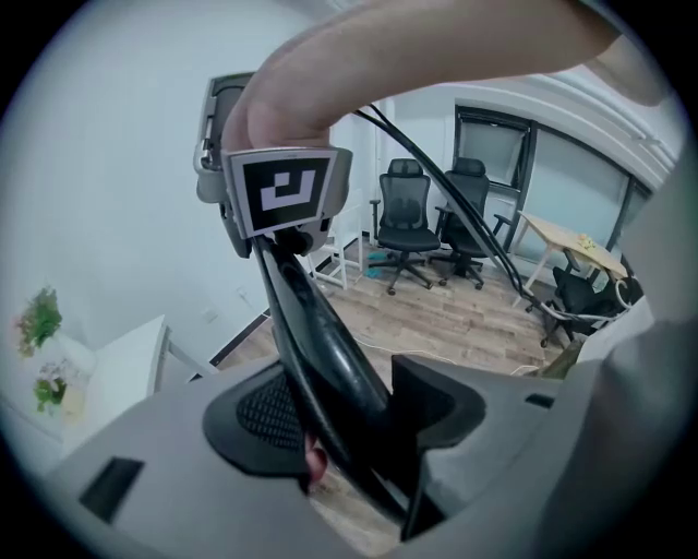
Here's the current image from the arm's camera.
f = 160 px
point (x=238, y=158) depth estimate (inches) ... 2.4
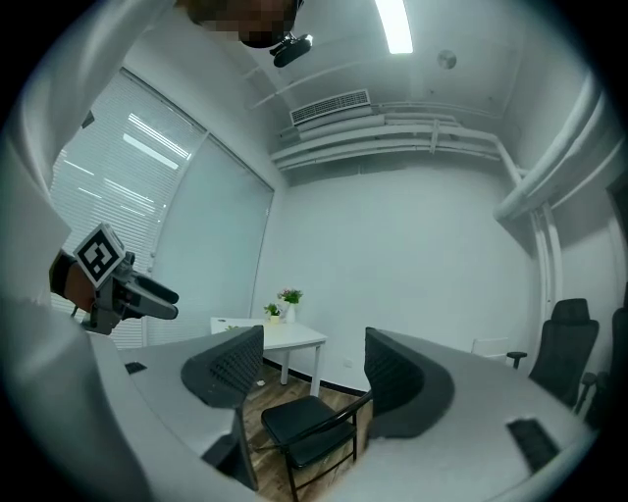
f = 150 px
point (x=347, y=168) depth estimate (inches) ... 70.9
